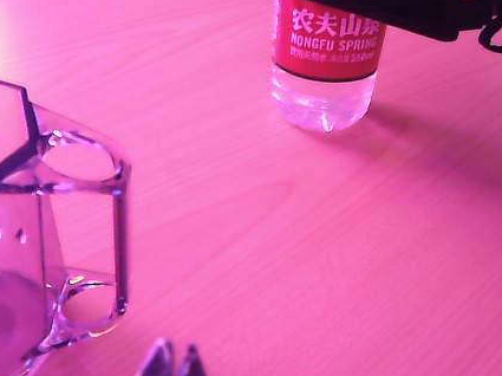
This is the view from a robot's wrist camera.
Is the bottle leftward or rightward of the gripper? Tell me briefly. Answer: Right, judging by the image.
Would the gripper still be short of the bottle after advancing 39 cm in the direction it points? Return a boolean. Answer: False
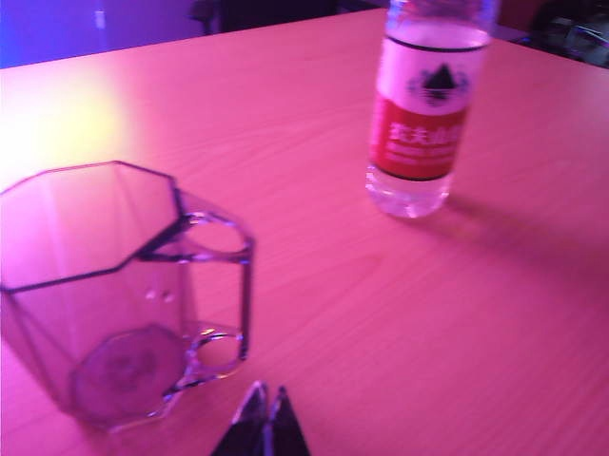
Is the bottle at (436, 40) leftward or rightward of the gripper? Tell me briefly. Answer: Right, judging by the image.
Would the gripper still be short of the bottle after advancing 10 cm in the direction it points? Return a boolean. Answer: True
